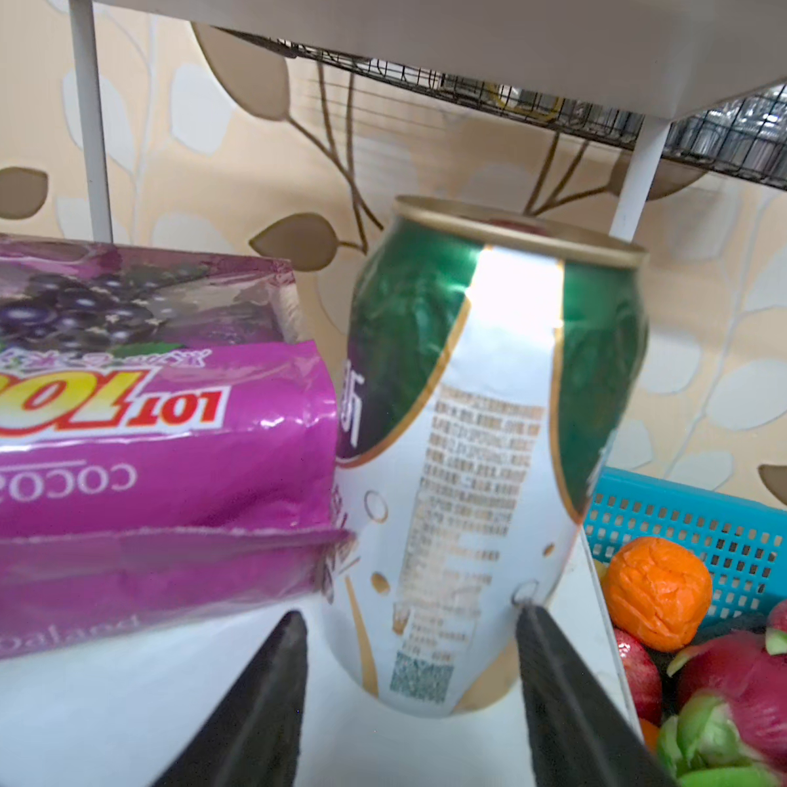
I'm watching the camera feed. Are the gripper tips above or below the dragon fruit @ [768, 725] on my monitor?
Above.
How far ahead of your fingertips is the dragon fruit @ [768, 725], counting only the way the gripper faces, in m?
0.061 metres.
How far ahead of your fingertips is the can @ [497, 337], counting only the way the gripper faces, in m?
0.007 metres.
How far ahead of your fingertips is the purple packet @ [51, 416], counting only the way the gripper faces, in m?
0.014 metres.
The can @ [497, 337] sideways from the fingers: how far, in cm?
Right by 1.5 centimetres.
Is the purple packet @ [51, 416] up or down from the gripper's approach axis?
Up.
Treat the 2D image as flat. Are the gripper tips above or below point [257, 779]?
Above.
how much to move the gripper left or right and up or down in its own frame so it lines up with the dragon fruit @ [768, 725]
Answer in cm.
Right by 17.9 centimetres, down by 15.7 centimetres.
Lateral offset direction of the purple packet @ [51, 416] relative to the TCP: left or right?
Left.
